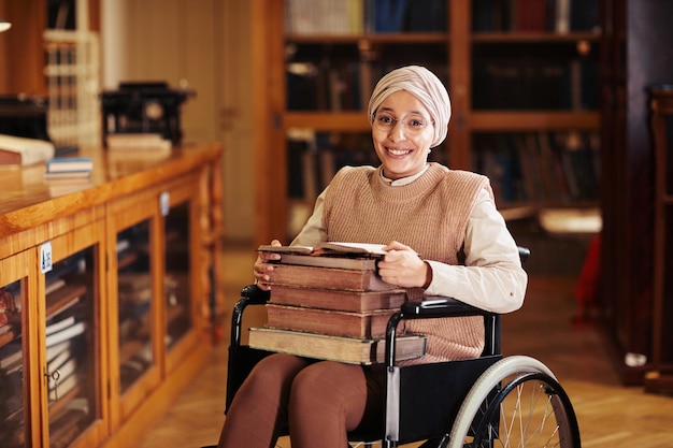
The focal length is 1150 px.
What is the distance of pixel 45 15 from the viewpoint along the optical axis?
6.02 meters

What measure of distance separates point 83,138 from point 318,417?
482 cm

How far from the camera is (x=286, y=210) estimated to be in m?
6.12

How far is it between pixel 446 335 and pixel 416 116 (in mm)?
465

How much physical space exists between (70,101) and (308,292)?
4.67m

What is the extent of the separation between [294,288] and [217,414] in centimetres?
170

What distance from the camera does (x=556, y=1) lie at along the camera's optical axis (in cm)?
605

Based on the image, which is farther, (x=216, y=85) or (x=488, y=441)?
(x=216, y=85)

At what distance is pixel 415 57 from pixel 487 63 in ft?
1.25

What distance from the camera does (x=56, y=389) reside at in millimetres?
2818

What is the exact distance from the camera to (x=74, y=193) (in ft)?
9.12

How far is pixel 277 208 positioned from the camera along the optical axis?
6094mm

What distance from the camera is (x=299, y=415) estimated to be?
2.17 metres

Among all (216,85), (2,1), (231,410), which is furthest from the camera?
(216,85)

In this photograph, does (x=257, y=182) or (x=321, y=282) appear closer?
(x=321, y=282)

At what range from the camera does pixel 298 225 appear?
6160 millimetres

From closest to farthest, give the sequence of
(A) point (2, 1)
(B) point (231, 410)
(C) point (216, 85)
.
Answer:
(B) point (231, 410), (A) point (2, 1), (C) point (216, 85)

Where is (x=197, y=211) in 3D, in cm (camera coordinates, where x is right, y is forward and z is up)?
(-55, 454, 5)

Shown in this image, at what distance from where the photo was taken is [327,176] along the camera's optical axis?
20.0ft

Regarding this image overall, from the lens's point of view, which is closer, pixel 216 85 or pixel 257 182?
pixel 257 182

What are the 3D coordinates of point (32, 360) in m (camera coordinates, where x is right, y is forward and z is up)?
(-0.68, 2.57, -0.31)

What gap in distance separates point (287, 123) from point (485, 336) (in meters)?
3.71

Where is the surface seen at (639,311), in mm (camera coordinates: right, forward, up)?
(1088, 4141, -313)
